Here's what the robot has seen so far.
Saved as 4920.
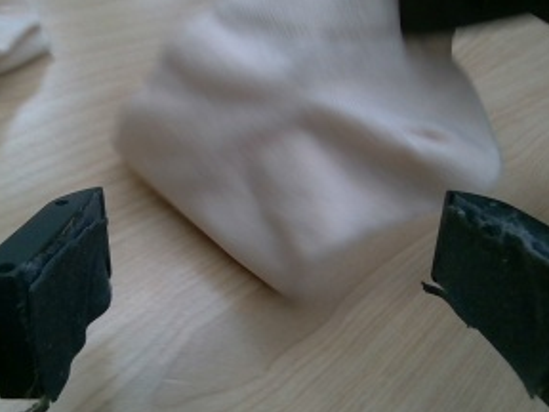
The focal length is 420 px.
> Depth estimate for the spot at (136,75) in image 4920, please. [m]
0.198
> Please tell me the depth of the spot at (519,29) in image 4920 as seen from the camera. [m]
0.407
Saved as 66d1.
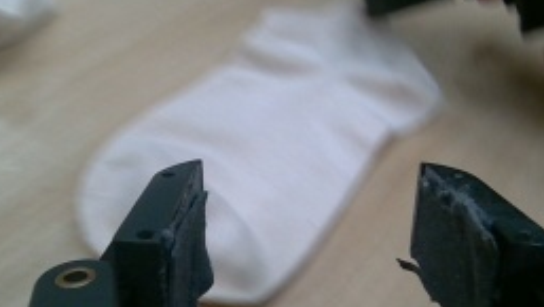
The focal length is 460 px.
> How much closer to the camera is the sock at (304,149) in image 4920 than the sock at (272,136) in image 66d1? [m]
0.073
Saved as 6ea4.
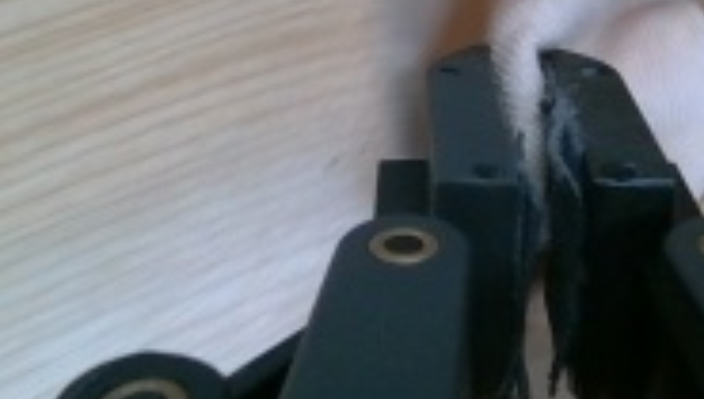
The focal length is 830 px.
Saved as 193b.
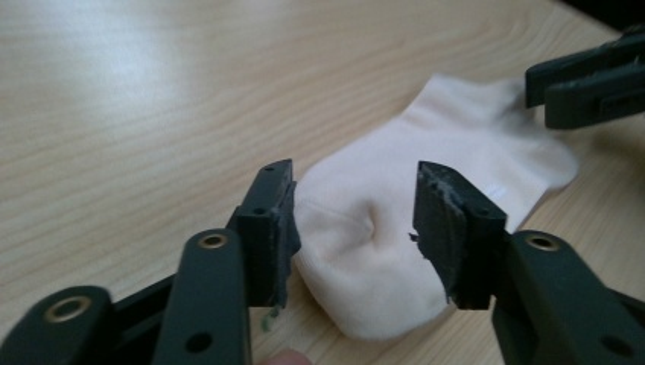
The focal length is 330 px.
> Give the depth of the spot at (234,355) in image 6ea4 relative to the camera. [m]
0.109
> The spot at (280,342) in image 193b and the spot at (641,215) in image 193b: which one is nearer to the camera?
spot at (280,342) in image 193b
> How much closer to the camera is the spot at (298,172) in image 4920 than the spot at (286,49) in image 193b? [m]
0.086
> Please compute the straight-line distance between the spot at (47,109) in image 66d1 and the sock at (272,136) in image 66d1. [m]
0.089
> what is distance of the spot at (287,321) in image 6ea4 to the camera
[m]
0.111
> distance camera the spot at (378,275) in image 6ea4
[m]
0.068
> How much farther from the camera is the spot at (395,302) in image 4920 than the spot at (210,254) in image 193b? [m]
0.092
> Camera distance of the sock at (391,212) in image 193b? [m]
0.117
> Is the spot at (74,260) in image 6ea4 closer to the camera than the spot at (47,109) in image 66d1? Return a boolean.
True
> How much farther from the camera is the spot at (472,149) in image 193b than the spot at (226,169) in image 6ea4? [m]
0.061
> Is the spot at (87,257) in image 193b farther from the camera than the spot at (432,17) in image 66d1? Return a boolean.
False
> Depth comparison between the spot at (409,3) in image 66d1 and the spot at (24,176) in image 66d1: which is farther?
spot at (409,3) in image 66d1
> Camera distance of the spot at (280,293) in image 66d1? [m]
0.150
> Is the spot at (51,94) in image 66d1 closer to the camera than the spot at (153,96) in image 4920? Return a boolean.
False
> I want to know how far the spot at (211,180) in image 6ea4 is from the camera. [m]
0.117
